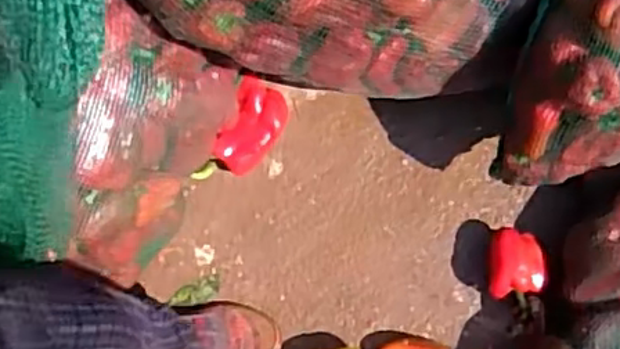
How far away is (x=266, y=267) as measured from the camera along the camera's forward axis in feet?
3.99

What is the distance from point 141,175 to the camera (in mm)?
1067

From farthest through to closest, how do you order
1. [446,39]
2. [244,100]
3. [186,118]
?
[244,100]
[186,118]
[446,39]

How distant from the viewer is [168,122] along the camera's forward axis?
1.06 meters

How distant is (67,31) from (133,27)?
50.6cm

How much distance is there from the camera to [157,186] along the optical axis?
1097 mm

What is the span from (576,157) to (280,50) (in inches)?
14.92

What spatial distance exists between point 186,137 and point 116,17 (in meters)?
0.18

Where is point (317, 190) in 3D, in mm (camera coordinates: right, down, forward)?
(13, 24, 1226)

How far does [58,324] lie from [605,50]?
61.1 centimetres

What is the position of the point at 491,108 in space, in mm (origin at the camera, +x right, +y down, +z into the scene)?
(277, -100, 1201)

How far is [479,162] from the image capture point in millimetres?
1194

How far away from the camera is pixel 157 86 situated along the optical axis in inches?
40.37

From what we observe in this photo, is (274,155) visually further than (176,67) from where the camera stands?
Yes

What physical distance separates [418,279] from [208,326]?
309 mm

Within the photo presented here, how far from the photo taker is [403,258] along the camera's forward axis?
1190mm

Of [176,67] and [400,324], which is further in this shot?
[400,324]

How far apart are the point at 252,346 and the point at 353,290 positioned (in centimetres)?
16.4

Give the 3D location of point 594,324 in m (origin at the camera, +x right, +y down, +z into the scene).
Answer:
(0.363, 0.193, 0.997)

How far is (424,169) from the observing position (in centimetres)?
121.1

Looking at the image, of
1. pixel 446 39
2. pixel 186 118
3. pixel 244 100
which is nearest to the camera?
pixel 446 39

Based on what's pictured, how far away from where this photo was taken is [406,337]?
1.16 meters

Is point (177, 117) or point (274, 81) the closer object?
point (177, 117)
